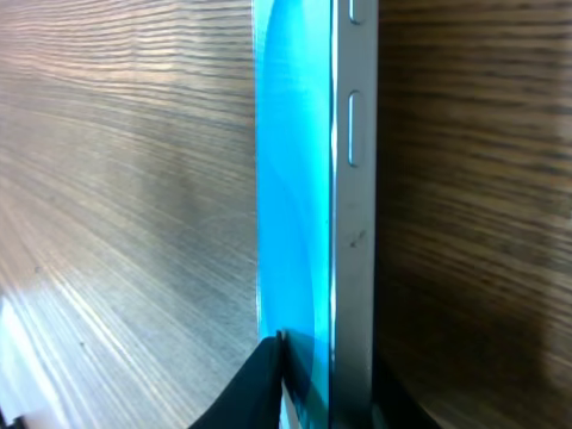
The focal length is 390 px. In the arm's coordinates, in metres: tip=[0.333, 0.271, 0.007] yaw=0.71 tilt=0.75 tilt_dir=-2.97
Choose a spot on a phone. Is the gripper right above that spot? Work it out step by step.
Phone: pixel (315, 35)
Going straight down, the gripper lands at: (317, 355)
Offset right in the picture ≈ 0.014 m
Offset up in the picture ≈ 0.068 m
Picture right, in the arm's axes = (cos(yaw), sin(yaw)) = (cos(0.71), sin(0.71)) = (0.758, 0.652)
Picture up, in the arm's axes = (-sin(yaw), cos(yaw)) = (-0.652, 0.758)
Move = offset right × picture right + offset up × picture up = 0.014 × (0.758, 0.652) + 0.068 × (-0.652, 0.758) = (-0.034, 0.061) m
Target = tip + move = (0.333, 0.271) + (-0.034, 0.061) = (0.299, 0.332) m
Length of the move = √((-0.034)² + 0.061²) = 0.070 m
Lined up (within 0.02 m)? 0.070 ≥ 0.02, so no
